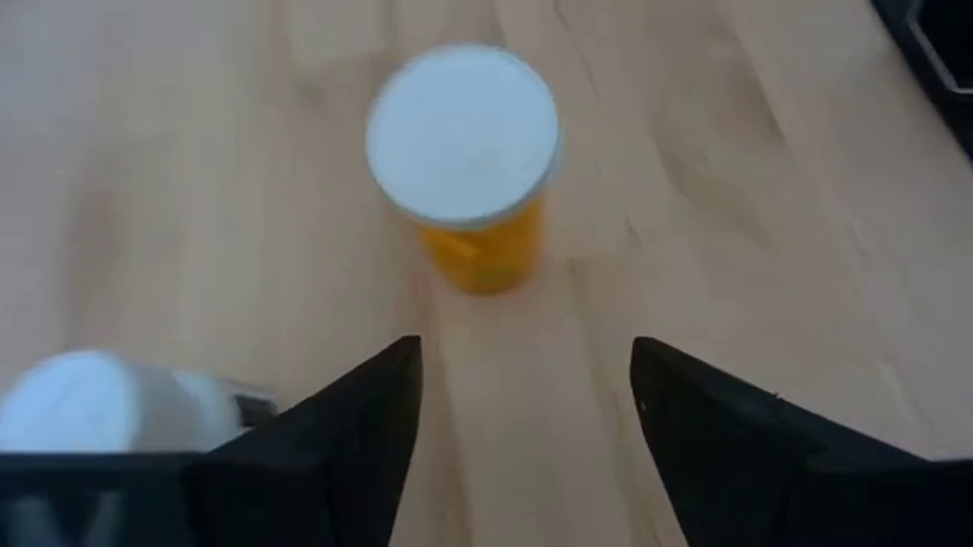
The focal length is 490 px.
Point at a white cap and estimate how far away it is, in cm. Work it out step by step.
Pixel: (464, 134)
Endpoints: (397, 203), (531, 68)
Apparent size = sqrt((531 - 397)^2 + (203 - 68)^2) = 190 px
Actual size ≈ 4.5 cm
Distance = focal length * actual size / apparent size = 490 * 4.5 / 190 = 11.6 cm
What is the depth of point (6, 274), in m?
0.193
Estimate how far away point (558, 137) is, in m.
0.112
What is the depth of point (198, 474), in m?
0.035
